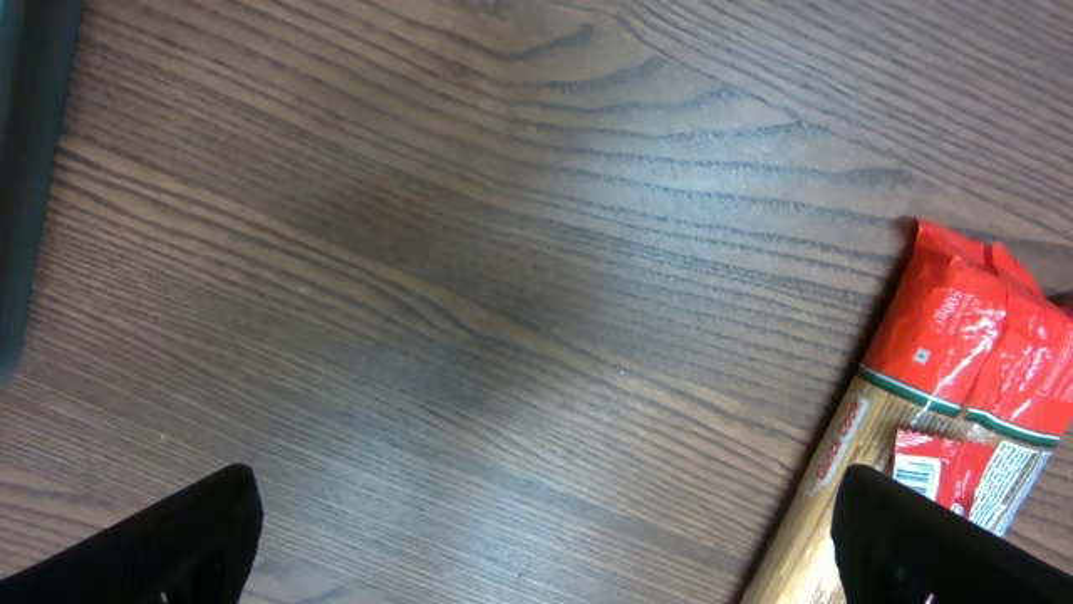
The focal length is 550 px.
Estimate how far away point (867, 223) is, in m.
0.231
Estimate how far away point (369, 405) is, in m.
0.250
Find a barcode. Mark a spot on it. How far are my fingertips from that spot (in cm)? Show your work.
Where the fingertips would meet: pixel (533, 496), depth ≈ 9.5 cm
Barcode: pixel (917, 470), depth ≈ 21.2 cm
Ahead = object depth − fingertip depth = 21.2 − 9.5 = 11.7 cm
Right of the fingertips ≈ 15.0 cm
Down from the fingertips ≈ 3.2 cm
Total distance = √(ahead² + right² + down²) = √(11.7² + 15.0² + 3.2²) = 19.3 cm
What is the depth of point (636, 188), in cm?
22.8
